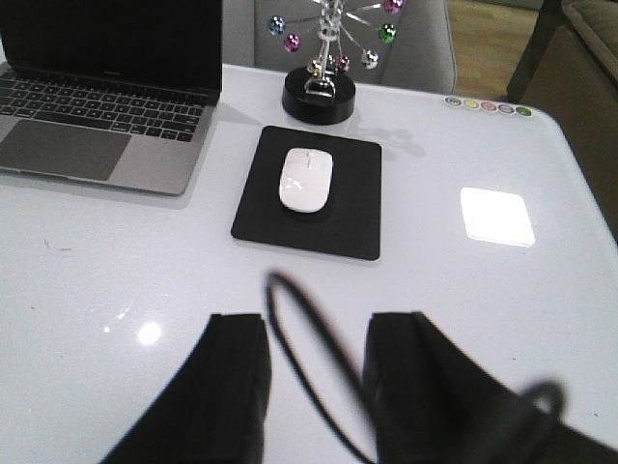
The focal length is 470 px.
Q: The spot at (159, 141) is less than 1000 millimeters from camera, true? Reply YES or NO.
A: YES
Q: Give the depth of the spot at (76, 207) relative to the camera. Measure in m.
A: about 0.513 meters
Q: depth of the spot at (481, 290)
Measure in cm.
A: about 49.9 centimeters
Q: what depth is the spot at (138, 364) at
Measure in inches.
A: about 15.9 inches
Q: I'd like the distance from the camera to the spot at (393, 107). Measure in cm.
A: about 71.5 centimeters
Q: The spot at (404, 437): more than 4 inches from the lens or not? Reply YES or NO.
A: NO
